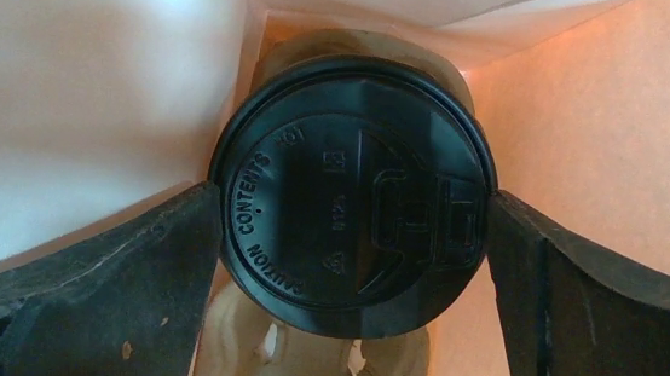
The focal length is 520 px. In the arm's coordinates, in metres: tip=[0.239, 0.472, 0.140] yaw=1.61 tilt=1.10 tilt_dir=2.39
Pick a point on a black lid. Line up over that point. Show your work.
Black lid: pixel (353, 172)
Where the gripper would land: (351, 196)
Gap right in the image ≈ -0.001 m
Gap up in the image ≈ 0.008 m
Image right, in the arm's axes = (cos(yaw), sin(yaw)) = (cos(1.61), sin(1.61)) = (-0.039, 0.999)
Image up, in the arm's axes = (-sin(yaw), cos(yaw)) = (-0.999, -0.039)
Move = gap right × image right + gap up × image up = -0.001 × (-0.039, 0.999) + 0.008 × (-0.999, -0.039) = (-0.008, -0.001) m
New position = tip + move = (0.239, 0.472) + (-0.008, -0.001) = (0.231, 0.471) m
Length of the move = √((-0.008)² + (-0.001)²) = 0.008 m
Lined up before moving (within 0.02 m)? 0.008 < 0.02, so yes
